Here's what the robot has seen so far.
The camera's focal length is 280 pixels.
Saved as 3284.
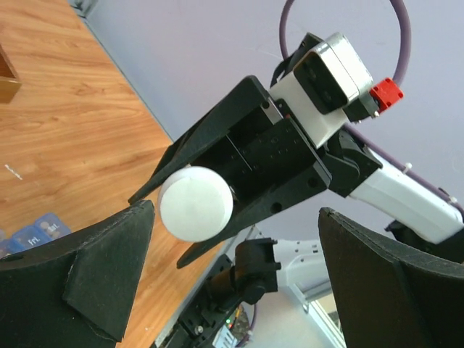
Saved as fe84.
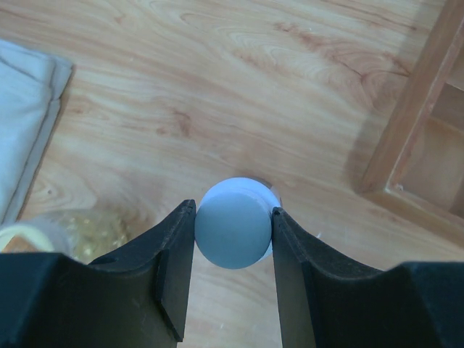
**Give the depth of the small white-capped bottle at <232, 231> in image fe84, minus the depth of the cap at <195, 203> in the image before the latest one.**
-31mm

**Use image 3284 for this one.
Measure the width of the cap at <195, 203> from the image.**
about 45mm

